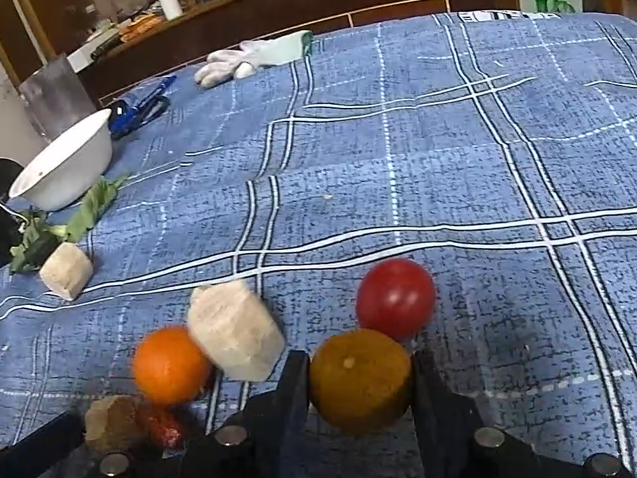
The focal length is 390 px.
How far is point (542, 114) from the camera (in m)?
0.21
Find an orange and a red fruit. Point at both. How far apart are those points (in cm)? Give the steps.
Orange: at (171, 369), depth ~ 12.8 cm
Red fruit: at (399, 291), depth ~ 13.1 cm
Gap in the image plane ~ 8.6 cm
Depth gap = 13.1 - 12.8 = 0.3 cm
Total distance = sqrt(gap in the image plane**2 + depth gap**2) = sqrt(8.6**2 + 0.3**2) = 8.6 cm
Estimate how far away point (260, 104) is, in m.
0.32
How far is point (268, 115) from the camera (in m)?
0.30
